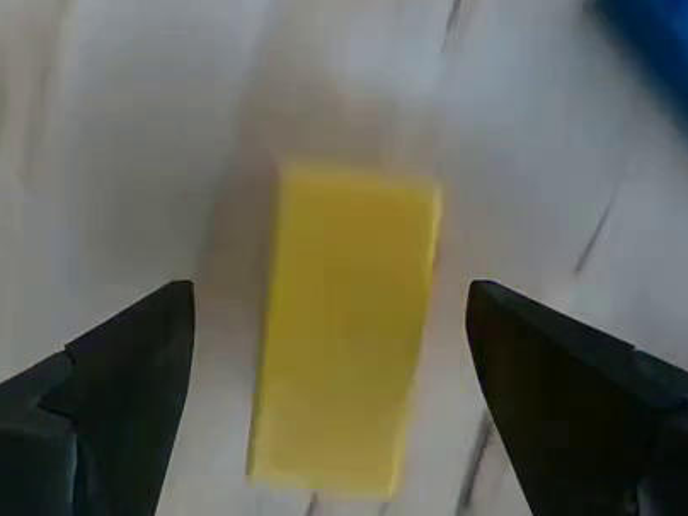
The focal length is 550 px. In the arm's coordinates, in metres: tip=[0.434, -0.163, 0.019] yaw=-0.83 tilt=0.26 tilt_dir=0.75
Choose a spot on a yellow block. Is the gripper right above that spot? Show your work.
Yellow block: pixel (346, 331)
Spot straight below the gripper: (330, 304)
Offset right in the image ≈ 0.001 m
Offset up in the image ≈ -0.001 m
Image right, in the arm's axes = (cos(yaw), sin(yaw)) = (cos(-0.83), sin(-0.83)) = (0.675, -0.738)
Image up, in the arm's axes = (-sin(yaw), cos(yaw)) = (0.738, 0.675)
Move = offset right * image right + offset up * image up = 0.001 * (0.675, -0.738) + (-0.001) * (0.738, 0.675) = (0.000, -0.001) m
Goal = tip + move = (0.434, -0.163) + (0.000, -0.001) = (0.434, -0.164) m
Distance to move = sqrt(0.000^2 + (-0.001)^2) = 0.001 m
Lined up (within 0.02 m)? 0.001 < 0.02, so yes
